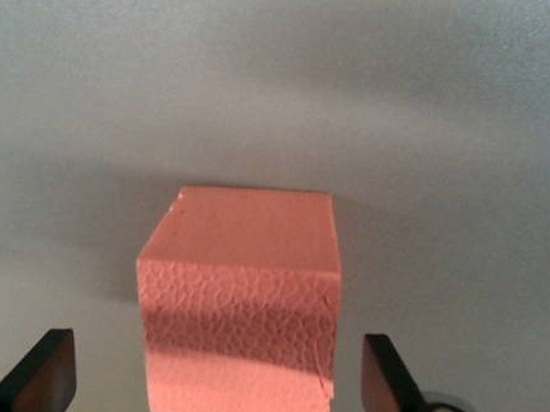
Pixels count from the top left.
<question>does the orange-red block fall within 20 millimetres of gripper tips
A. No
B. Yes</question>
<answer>A</answer>
